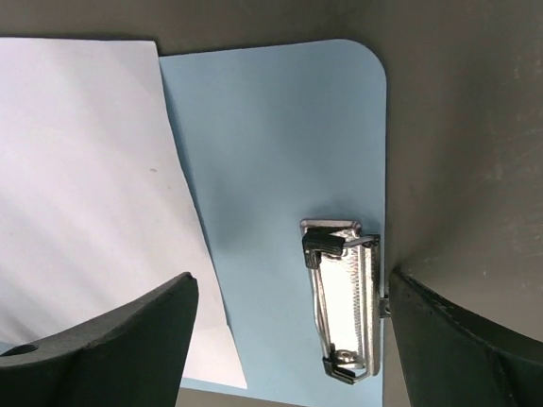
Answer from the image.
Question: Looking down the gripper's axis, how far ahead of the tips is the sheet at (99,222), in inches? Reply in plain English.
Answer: Along the gripper's pointing direction, the sheet at (99,222) lies ahead of the fingertips by 1.1in.

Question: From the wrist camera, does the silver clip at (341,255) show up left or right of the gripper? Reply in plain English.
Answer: Measured against the claw, the silver clip at (341,255) lies right.

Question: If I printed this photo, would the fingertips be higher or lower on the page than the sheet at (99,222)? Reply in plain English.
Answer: In the photo, the fingertips appear lower than the sheet at (99,222).

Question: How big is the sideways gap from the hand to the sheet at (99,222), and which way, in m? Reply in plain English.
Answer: The horizontal offset in the image from the tool tip to the sheet at (99,222) is 0.088m left.

